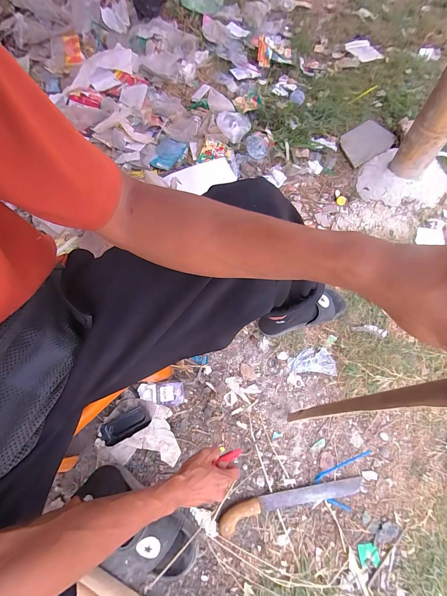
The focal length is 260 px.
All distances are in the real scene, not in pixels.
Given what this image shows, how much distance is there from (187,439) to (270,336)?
1.086 feet

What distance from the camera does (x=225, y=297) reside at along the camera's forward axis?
0.963 feet

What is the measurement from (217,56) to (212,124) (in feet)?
2.28

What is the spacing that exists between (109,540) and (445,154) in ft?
4.29

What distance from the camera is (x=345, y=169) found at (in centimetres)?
96.3

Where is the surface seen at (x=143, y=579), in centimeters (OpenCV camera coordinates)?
(-16.1, 56.6, 52.5)

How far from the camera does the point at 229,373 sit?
2.230 feet

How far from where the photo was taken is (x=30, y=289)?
300 mm

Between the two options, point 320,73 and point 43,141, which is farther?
point 320,73

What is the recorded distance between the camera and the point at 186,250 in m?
0.23

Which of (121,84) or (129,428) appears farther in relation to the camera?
(121,84)

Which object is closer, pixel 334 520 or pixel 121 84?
pixel 334 520

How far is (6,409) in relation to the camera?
0.28 m

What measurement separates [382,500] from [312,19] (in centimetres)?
225.5

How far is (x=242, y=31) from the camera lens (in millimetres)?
1498

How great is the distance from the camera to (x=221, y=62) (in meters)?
1.40

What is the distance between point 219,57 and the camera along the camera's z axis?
1.42 m

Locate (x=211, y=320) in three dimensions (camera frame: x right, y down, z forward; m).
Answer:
(-0.014, 0.027, 0.312)

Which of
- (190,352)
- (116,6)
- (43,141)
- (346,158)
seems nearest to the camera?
(43,141)

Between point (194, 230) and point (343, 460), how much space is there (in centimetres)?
64.8

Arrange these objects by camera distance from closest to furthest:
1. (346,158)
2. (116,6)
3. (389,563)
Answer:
(389,563) → (346,158) → (116,6)

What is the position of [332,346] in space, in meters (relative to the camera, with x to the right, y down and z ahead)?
(0.290, 0.130, 0.691)

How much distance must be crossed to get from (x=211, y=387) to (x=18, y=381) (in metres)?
0.45
